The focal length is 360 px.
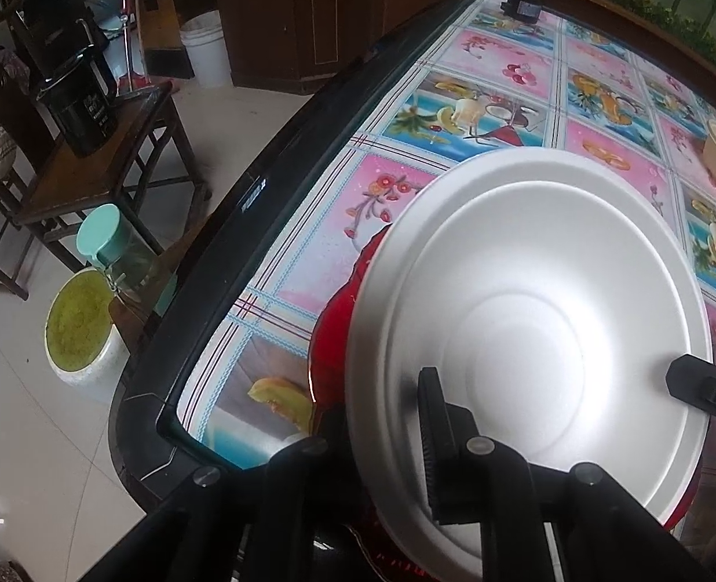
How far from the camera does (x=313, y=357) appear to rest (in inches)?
5.22

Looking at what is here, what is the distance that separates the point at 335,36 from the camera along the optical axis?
1243 millimetres

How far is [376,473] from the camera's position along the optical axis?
0.083 meters

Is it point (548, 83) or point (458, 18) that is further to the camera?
point (458, 18)

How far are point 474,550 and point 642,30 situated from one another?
146.3 cm

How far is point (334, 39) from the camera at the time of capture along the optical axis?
125.8 centimetres

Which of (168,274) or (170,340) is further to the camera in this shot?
(168,274)

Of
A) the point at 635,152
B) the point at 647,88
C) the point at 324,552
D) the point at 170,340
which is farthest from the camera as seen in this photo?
the point at 647,88

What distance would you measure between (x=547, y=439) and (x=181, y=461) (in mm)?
175

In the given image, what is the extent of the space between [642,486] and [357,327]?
145mm

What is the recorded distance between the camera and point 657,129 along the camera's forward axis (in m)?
0.290

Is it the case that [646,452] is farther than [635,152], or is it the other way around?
[635,152]

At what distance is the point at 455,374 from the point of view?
0.134 m

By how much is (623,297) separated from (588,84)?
1.190ft

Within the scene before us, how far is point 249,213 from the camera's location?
22.1 centimetres

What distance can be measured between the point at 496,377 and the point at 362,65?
31.5 cm

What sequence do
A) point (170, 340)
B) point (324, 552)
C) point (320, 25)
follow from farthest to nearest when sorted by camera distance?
point (320, 25) > point (170, 340) > point (324, 552)

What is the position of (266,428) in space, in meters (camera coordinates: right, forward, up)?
(-0.046, 0.162, -0.067)

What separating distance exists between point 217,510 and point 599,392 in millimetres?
161

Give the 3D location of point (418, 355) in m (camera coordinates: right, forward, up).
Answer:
(0.020, 0.118, -0.022)

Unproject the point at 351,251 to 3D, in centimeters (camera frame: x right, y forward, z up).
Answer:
(-0.4, 20.8, 2.3)

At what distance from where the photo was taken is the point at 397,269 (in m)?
0.100

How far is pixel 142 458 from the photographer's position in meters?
0.148
